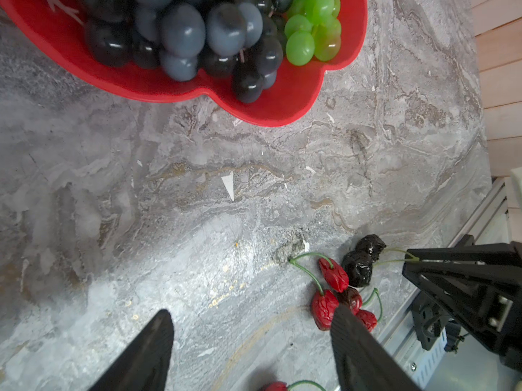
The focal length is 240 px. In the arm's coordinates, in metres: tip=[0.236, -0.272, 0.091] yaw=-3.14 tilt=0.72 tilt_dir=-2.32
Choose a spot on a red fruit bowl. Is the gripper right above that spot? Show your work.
Red fruit bowl: at (54, 31)
Going straight down, the gripper lands at: (188, 268)
Error right in the image ≈ -0.066 m
Error up in the image ≈ 0.106 m
Image right, in the arm's axes = (cos(yaw), sin(yaw)) = (cos(-3.14), sin(-3.14)) = (-1.000, -0.002)
Image up, in the arm's axes = (-sin(yaw), cos(yaw)) = (0.002, -1.000)
Move = error right × image right + error up × image up = -0.066 × (-1.000, -0.002) + 0.106 × (0.002, -1.000) = (0.066, -0.106) m
Target = tip + move = (0.236, -0.272) + (0.066, -0.106) = (0.302, -0.378) m
Distance to move = √(0.066² + (-0.106)²) = 0.125 m
Lined up (within 0.02 m)? 0.125 ≥ 0.02, so no
